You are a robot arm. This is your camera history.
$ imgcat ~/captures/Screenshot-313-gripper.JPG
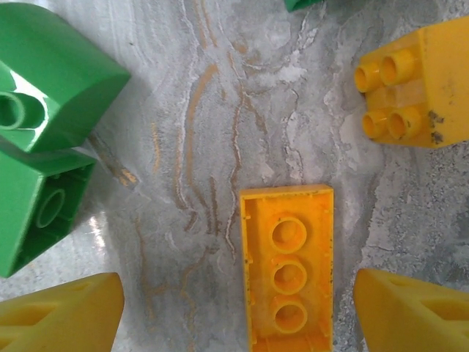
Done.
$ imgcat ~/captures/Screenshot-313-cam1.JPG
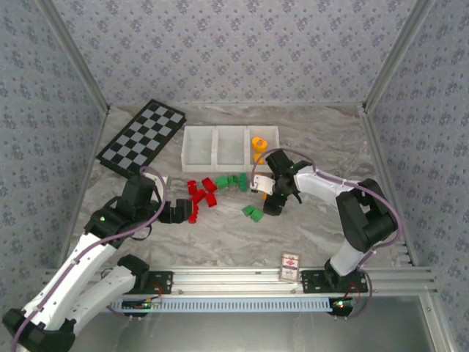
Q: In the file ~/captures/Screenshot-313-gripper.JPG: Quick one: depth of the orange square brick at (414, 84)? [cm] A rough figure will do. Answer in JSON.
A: {"result_cm": 8}
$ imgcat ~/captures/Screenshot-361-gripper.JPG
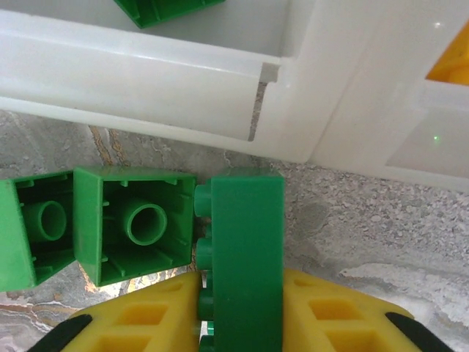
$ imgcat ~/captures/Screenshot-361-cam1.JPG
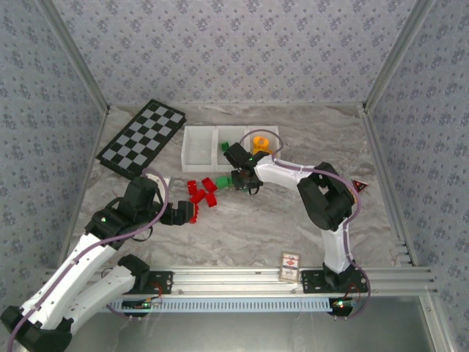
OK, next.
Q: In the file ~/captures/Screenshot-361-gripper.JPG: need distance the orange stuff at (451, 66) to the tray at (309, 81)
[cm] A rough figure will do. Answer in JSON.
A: {"result_cm": 4}
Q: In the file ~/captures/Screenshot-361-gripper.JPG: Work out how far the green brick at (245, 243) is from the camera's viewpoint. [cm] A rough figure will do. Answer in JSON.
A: {"result_cm": 8}
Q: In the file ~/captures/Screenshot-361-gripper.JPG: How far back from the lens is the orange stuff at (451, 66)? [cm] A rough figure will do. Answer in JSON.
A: {"result_cm": 7}
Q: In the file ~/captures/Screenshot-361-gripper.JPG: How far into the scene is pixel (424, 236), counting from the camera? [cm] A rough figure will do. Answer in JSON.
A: {"result_cm": 10}
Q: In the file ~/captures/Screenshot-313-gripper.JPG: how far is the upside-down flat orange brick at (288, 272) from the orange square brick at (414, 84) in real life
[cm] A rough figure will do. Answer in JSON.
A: {"result_cm": 7}
